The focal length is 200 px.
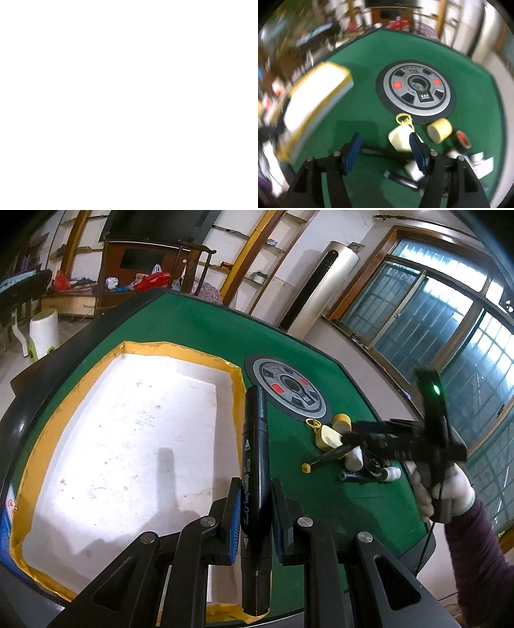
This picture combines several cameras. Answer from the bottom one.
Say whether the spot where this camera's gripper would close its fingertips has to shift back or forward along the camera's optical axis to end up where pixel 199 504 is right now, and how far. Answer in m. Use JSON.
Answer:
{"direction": "forward", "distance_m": 0.038}

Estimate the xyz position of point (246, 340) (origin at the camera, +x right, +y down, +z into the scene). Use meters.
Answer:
(-0.019, -0.248, 0.496)

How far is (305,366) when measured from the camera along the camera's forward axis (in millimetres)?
583

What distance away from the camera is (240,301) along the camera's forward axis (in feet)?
6.400

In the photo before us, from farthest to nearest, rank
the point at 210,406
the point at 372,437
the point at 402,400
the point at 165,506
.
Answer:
the point at 402,400
the point at 210,406
the point at 372,437
the point at 165,506

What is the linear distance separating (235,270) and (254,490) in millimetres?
2326

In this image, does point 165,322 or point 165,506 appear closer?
point 165,506

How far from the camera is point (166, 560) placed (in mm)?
62

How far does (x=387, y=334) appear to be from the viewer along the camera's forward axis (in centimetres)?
135.2

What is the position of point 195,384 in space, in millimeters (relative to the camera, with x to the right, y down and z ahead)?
(-82, -67, 266)

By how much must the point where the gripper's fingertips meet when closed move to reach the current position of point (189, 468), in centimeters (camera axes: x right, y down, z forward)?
(-6.4, 0.2, 5.6)

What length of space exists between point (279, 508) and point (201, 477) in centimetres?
11.5

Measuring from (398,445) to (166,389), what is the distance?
28.3 cm

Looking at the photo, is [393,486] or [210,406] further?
[393,486]

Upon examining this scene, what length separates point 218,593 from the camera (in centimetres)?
11.9

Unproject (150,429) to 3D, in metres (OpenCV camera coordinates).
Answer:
(-0.110, -0.002, 0.190)

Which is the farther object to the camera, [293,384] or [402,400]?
[402,400]

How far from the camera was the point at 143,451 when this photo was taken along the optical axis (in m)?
0.172

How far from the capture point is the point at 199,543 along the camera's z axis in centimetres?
6.4

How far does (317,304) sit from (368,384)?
3.420 ft

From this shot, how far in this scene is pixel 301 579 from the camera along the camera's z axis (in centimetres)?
15.9

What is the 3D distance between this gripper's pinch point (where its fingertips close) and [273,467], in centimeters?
12.0

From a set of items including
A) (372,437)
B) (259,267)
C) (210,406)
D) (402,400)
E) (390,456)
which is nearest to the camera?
(390,456)

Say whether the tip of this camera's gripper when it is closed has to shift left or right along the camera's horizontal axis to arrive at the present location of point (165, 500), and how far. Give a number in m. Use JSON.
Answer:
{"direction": "left", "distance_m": 0.078}

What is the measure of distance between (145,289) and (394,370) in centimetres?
238.2

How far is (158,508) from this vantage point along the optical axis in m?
0.146

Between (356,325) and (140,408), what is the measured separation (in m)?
2.271
